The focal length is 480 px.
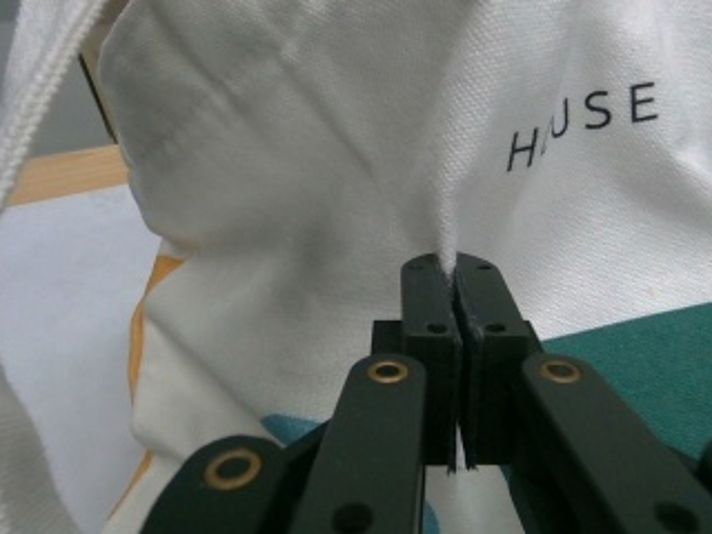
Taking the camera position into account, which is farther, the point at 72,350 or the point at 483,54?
the point at 72,350

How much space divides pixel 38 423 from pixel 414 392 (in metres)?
0.246

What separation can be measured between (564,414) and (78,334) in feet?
0.938

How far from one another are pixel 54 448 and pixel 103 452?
2.3 cm

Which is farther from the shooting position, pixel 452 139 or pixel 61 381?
pixel 61 381

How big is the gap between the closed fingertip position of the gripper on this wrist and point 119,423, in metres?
0.201

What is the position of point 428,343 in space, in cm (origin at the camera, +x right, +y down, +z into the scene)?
(1.2, 1.2, 7.7)

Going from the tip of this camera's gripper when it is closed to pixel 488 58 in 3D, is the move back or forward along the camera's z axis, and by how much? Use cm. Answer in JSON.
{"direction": "back", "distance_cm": 1.8}

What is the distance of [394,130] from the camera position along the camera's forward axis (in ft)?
0.347

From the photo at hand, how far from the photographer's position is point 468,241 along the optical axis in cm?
11.1

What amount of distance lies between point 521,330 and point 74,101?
1.462 metres

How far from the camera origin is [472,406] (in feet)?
0.259

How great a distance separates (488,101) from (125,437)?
0.748 ft

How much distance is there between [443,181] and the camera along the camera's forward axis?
99 millimetres

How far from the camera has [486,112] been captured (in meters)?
0.096

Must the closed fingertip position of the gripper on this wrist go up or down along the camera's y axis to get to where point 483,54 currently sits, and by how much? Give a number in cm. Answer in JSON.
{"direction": "up", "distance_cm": 4.9}

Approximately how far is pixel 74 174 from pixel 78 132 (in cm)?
107.7

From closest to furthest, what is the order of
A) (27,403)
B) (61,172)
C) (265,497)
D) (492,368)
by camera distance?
(265,497), (492,368), (27,403), (61,172)

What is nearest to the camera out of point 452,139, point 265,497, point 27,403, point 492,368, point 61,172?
point 265,497

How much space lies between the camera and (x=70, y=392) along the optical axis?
10.02 inches

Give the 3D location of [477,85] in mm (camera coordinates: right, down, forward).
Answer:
(24, -36, 95)

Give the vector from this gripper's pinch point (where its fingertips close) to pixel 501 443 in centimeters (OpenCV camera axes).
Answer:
(0.5, 2.3, -3.2)

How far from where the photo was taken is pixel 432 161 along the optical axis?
100 millimetres

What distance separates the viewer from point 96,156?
426mm

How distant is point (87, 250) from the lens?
32.8cm

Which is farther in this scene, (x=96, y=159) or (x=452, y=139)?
(x=96, y=159)

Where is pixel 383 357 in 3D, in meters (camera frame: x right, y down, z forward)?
(0.004, 0.014, 0.075)
